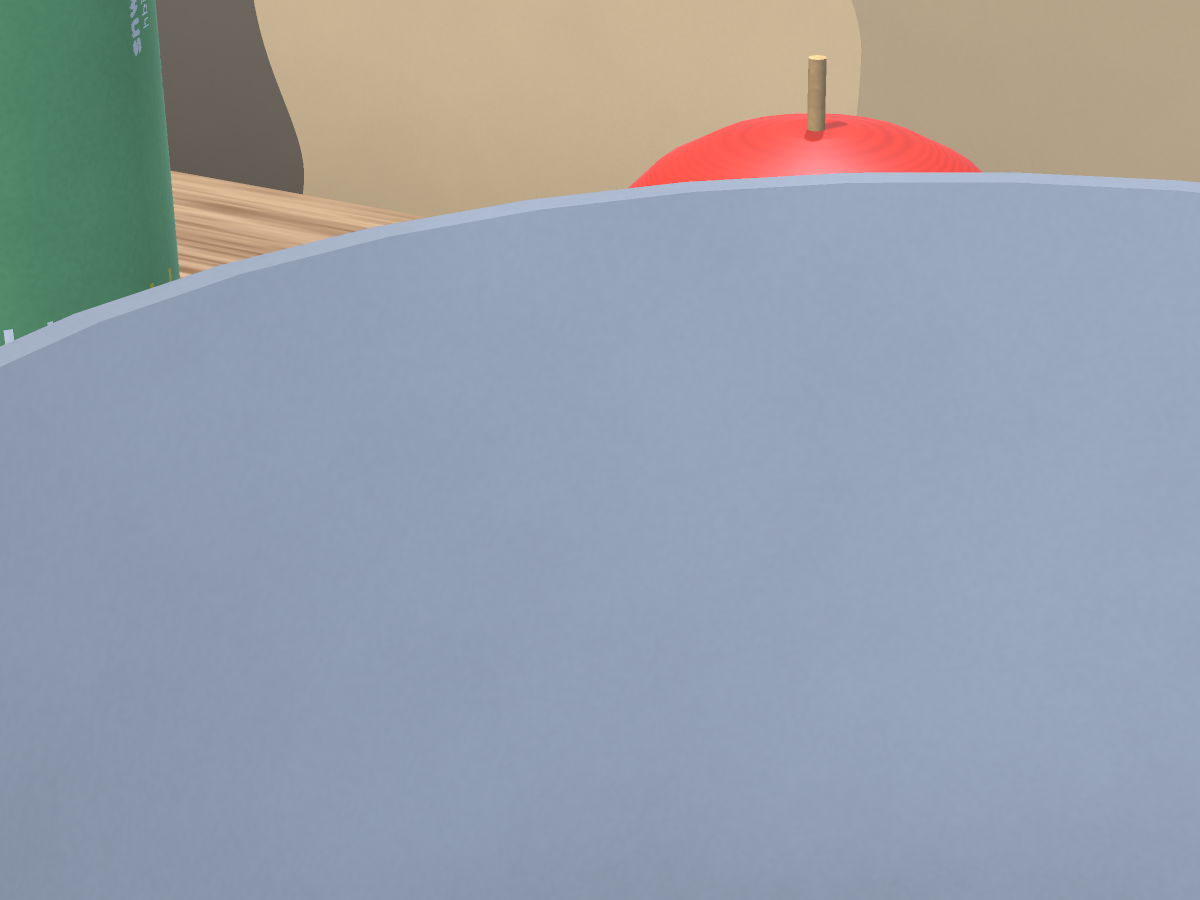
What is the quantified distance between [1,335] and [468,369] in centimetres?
10.0

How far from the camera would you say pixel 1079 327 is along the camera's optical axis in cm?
22.3

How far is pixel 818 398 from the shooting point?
227 mm

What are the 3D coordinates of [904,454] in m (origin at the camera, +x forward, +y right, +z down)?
(0.229, 0.028, 0.000)

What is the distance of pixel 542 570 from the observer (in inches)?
8.92

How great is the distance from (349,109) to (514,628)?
30.5cm

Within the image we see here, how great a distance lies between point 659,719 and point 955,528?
0.111ft

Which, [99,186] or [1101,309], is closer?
[1101,309]

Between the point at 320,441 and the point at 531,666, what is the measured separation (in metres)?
0.034

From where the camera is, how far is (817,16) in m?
0.452

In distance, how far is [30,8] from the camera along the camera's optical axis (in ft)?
0.929

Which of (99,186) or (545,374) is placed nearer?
(545,374)

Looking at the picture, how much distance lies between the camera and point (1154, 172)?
43.0cm

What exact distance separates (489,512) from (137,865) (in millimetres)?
44

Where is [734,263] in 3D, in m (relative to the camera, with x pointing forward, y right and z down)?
(0.221, 0.012, -0.017)

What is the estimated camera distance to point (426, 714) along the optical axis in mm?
226

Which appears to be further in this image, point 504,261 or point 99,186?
point 99,186

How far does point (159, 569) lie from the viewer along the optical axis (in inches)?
7.91

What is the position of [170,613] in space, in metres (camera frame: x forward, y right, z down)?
(0.203, -0.035, 0.014)

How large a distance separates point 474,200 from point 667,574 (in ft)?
0.937

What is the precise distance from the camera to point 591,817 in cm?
23.8
